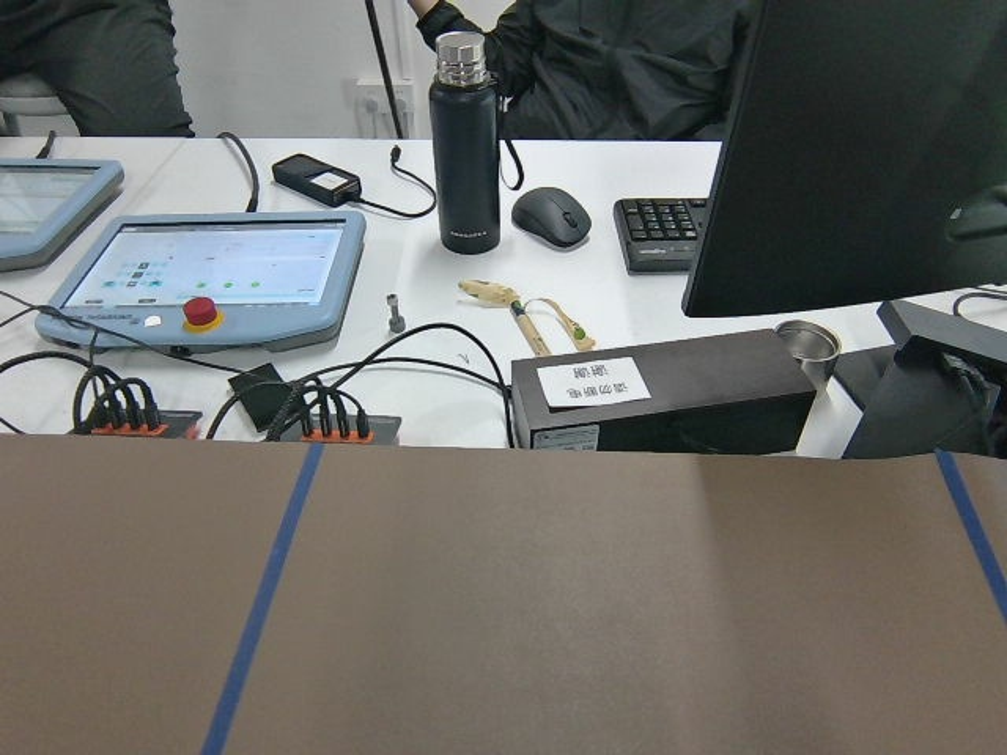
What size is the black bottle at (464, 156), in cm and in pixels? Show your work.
Physical span: about 22.7 cm
Edges: (461, 31), (468, 252)
Span in the image = sqrt((468 - 461)^2 + (252 - 31)^2) = 221 px
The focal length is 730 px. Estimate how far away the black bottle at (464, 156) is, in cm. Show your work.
Depth = focal length * physical span / span in the image = 730 * 22.7 / 221 = 75.0 cm
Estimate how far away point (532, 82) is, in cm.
136.6
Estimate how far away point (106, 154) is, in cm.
103.5
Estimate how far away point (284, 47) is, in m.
2.135
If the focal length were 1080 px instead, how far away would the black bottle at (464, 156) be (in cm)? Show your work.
Depth = focal length * physical span / span in the image = 1080 * 22.7 / 221 = 110.9 cm
